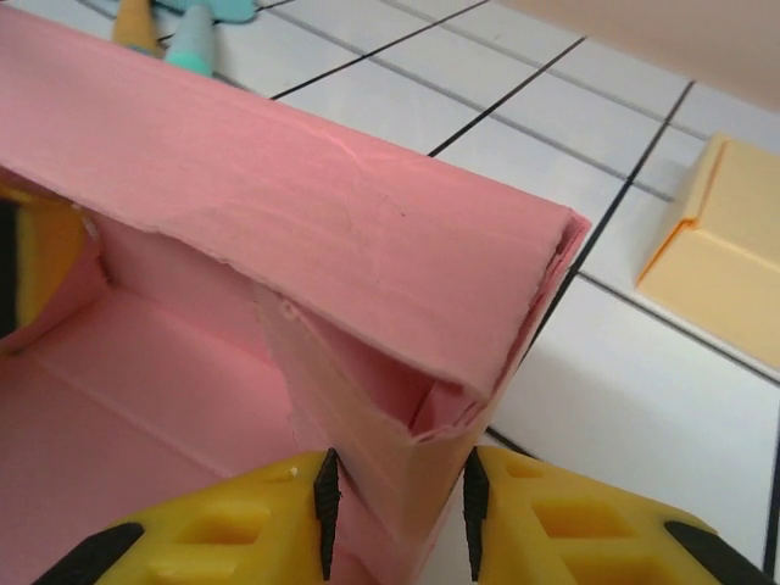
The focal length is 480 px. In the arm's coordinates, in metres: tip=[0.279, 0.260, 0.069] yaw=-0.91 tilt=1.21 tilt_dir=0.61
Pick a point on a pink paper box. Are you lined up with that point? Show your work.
Pink paper box: at (323, 287)
Spot straight below the gripper: (400, 475)
Offset right in the image ≈ -0.017 m
Offset up in the image ≈ 0.003 m
Image right, in the arm's axes = (cos(yaw), sin(yaw)) = (cos(-0.91), sin(-0.91)) = (0.614, -0.790)
Image up, in the arm's axes = (-sin(yaw), cos(yaw)) = (0.790, 0.614)
Move = offset right × image right + offset up × image up = -0.017 × (0.614, -0.790) + 0.003 × (0.790, 0.614) = (-0.008, 0.015) m
Goal = tip + move = (0.279, 0.260) + (-0.008, 0.015) = (0.271, 0.275) m
Length of the move = √((-0.008)² + 0.015²) = 0.017 m
Lined up (within 0.02 m)? 0.017 < 0.02, so yes
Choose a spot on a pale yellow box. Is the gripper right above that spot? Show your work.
Pale yellow box: at (711, 271)
Spot straight below the gripper: (400, 475)
Offset right in the image ≈ 0.138 m
Offset up in the image ≈ 0.106 m
Image right, in the arm's axes = (cos(yaw), sin(yaw)) = (cos(-0.91), sin(-0.91)) = (0.614, -0.790)
Image up, in the arm's axes = (-sin(yaw), cos(yaw)) = (0.790, 0.614)
Move = offset right × image right + offset up × image up = 0.138 × (0.614, -0.790) + 0.106 × (0.790, 0.614) = (0.168, -0.044) m
Goal = tip + move = (0.279, 0.260) + (0.168, -0.044) = (0.447, 0.216) m
Length of the move = √(0.168² + (-0.044)²) = 0.174 m
Lined up (within 0.02 m)? 0.174 ≥ 0.02, so no
